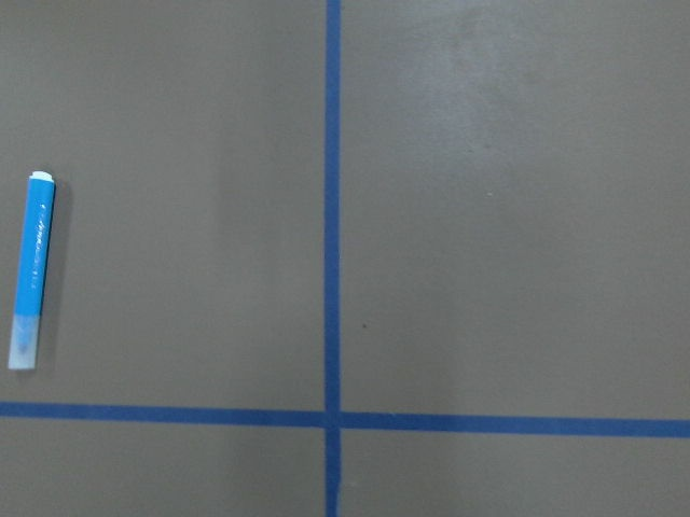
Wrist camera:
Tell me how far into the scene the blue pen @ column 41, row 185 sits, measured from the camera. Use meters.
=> 0.343 meters.
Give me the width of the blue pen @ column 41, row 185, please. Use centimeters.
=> 1.7 centimeters.
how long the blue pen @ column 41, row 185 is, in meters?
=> 0.137 meters.
